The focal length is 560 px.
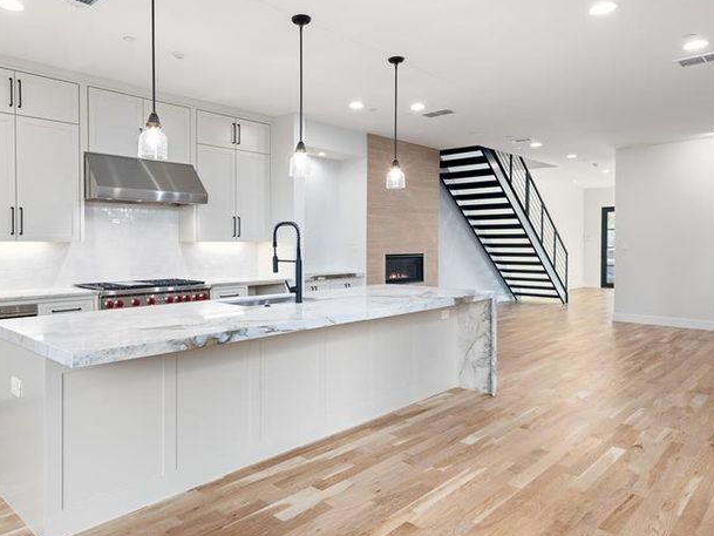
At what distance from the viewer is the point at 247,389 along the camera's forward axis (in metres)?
3.01

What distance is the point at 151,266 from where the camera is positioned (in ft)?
18.5

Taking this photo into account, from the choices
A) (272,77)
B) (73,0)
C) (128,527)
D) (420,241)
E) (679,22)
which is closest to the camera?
(128,527)

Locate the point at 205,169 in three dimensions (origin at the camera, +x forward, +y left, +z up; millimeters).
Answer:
(5800, 1601, 1036)

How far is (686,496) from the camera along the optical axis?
2933 mm

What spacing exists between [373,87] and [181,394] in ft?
12.5

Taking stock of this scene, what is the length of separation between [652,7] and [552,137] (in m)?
4.47

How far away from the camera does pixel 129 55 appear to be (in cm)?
436

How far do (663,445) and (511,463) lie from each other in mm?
1084

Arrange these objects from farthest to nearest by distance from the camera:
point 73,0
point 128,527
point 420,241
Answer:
point 420,241, point 73,0, point 128,527

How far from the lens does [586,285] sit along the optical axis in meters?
15.5

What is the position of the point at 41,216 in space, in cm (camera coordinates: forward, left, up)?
(453, 269, 44)

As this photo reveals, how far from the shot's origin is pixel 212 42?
4.20 meters

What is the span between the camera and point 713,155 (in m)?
8.49

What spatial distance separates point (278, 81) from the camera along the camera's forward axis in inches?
204

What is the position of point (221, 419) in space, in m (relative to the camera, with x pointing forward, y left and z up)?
(2.86, 0.72, -0.80)

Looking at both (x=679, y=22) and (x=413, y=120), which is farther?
(x=413, y=120)

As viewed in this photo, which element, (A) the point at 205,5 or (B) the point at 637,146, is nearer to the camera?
(A) the point at 205,5

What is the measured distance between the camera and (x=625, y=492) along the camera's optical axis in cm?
295

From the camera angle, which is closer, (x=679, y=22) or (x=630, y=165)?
(x=679, y=22)

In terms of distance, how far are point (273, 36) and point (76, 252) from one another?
2711mm

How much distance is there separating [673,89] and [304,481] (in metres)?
5.27

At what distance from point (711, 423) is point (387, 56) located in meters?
3.60
